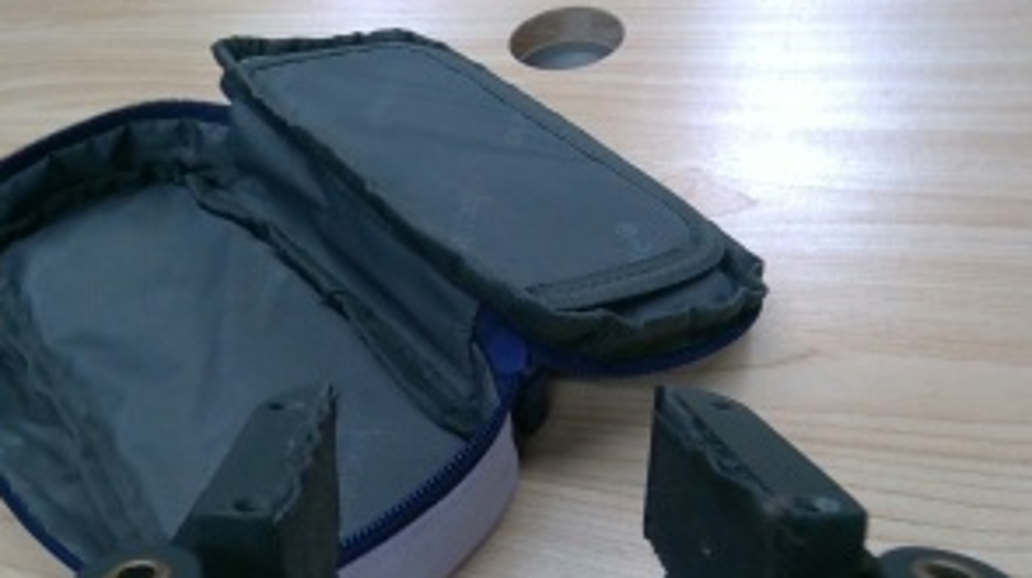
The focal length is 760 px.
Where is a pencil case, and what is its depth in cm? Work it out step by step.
Pixel: (365, 229)
Edge pixels: (28, 531), (538, 103)
Span in pixels = √((538 − 28)² + (531 − 103)²) = 666 px
True span ≈ 20.7 cm
Depth = focal length × true span ÷ span in pixels = 760 × 20.7 ÷ 666 = 23.6 cm
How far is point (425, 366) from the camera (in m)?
0.23
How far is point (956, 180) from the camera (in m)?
0.25
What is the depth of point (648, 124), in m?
0.29
